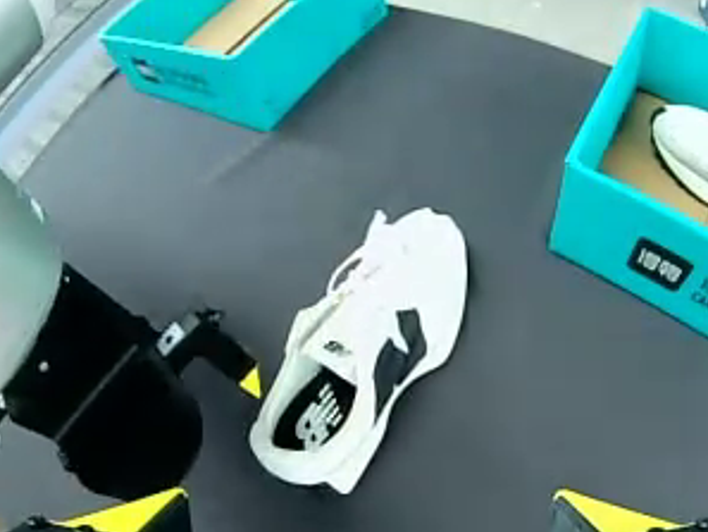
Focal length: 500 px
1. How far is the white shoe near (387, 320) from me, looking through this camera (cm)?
Its depth is about 42.3 cm.
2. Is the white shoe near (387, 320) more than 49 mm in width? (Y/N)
Y
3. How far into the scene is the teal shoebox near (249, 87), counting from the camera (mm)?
The camera is 565 mm from the teal shoebox near (249, 87).
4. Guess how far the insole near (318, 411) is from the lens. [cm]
43.8 cm.
